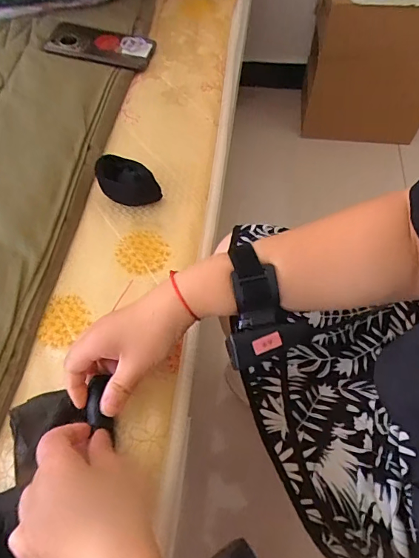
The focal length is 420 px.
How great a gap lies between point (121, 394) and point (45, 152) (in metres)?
0.35

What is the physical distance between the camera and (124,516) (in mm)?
280

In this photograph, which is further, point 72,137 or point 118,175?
point 72,137

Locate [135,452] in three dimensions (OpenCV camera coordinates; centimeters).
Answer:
(-6.4, 15.2, 36.9)

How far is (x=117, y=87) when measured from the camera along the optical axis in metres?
0.62

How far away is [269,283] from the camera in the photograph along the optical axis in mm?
341

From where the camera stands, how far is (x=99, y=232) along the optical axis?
0.50m

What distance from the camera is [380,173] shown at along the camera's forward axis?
1209 millimetres

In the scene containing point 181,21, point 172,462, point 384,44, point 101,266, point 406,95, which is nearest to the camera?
point 172,462

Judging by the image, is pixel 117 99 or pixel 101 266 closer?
pixel 101 266

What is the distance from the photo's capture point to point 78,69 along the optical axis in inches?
24.83

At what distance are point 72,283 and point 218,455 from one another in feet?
3.30

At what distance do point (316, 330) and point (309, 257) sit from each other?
64 millimetres

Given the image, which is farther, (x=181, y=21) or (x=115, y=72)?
(x=181, y=21)

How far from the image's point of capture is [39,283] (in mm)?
456

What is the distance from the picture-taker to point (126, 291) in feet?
1.53

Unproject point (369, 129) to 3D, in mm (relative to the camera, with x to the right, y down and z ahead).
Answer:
(473, -445, 1250)

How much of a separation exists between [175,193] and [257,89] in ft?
2.77

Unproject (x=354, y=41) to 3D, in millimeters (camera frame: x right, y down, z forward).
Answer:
(321, -523, 929)

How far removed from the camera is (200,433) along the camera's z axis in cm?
129.7

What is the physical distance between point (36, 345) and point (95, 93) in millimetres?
381

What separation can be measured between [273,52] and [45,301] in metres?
1.25

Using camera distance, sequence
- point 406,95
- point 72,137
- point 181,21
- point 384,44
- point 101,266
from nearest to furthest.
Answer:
1. point 101,266
2. point 72,137
3. point 181,21
4. point 384,44
5. point 406,95
